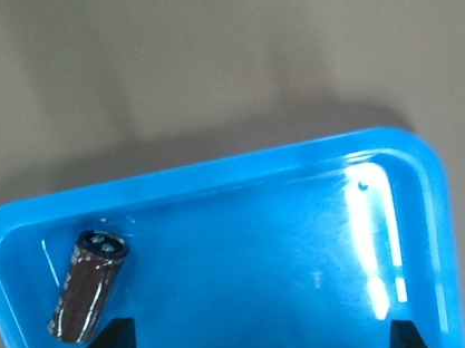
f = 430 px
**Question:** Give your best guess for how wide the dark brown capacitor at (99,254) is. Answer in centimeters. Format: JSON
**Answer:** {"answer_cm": 2.4}

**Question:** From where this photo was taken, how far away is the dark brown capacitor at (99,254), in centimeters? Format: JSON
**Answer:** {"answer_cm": 23.6}

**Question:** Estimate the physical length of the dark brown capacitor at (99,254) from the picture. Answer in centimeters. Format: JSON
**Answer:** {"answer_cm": 6.7}

